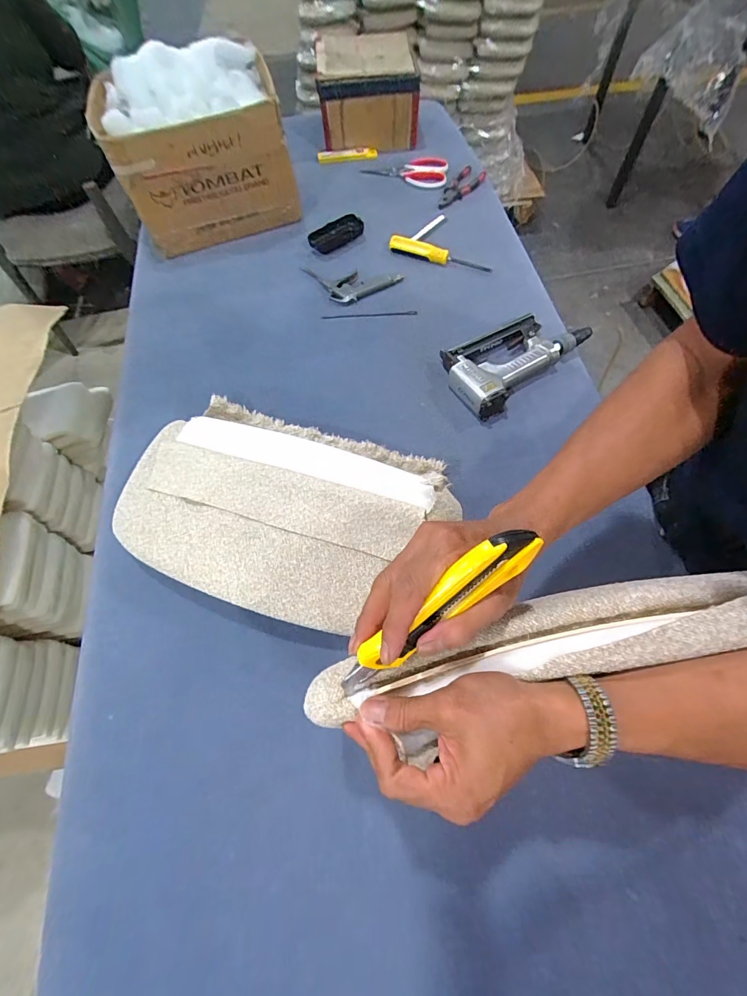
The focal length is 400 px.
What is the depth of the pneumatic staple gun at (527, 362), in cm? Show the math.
Edges: (480, 421), (589, 327)
Physical size ≈ 22.7 cm
Size in the image = √((589 - 480)² + (421 - 327)²) = 144 px
Distance from the camera = focal length × physical size / size in the image = 400 × 22.7 / 144 = 63.1 cm
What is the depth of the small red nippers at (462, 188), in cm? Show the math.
Edges: (440, 210), (482, 170)
Physical size ≈ 12.0 cm
Size in the image = √((482 - 440)² + (210 - 170)²) = 58 px
Distance from the camera = focal length × physical size / size in the image = 400 × 12.0 / 58 = 82.8 cm
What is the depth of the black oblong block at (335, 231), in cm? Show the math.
Edges: (311, 247), (363, 221)
Physical size ≈ 11.3 cm
Size in the image = √((363 - 311)² + (247 - 221)²) = 58 px
Distance from the camera = focal length × physical size / size in the image = 400 × 11.3 / 58 = 77.9 cm
